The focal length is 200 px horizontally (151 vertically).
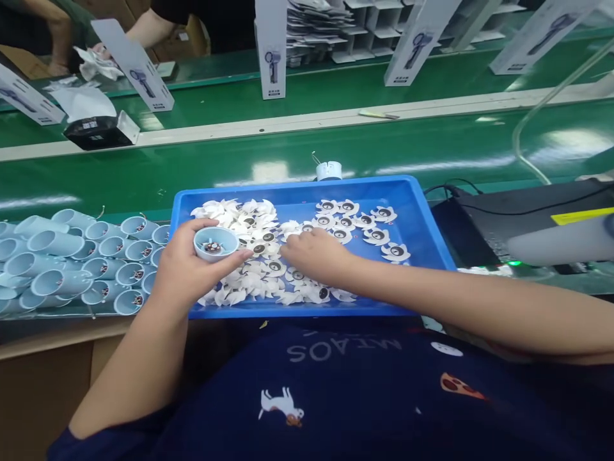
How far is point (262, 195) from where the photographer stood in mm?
404

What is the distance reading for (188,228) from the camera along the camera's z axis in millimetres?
200

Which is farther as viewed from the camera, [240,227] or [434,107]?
[434,107]

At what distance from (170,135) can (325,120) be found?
0.478m

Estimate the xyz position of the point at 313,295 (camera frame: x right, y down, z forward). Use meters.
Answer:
(0.008, 0.139, 0.334)

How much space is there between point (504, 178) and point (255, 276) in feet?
2.073

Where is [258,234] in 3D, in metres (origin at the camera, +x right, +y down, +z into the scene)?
(-0.095, 0.010, 0.378)

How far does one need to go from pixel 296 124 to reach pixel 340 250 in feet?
1.767

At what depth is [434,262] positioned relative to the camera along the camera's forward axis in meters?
0.368

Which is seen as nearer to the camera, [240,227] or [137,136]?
[240,227]

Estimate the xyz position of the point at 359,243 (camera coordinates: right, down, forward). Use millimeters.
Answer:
(97, 33, 423)

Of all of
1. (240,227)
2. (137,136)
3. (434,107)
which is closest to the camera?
(240,227)

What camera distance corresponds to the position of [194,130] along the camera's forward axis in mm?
579

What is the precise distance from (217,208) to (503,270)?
22.52 inches

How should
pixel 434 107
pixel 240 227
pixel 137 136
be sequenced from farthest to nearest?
pixel 434 107, pixel 137 136, pixel 240 227

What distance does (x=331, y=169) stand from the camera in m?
0.458

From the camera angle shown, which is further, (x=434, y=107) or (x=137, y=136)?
(x=434, y=107)

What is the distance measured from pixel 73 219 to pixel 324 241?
1.712 feet

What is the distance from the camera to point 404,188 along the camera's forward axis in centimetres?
41.3

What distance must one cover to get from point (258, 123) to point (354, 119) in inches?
10.64

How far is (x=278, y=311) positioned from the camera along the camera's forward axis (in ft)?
0.990

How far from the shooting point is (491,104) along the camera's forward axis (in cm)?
66.5

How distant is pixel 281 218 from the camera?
0.442 meters
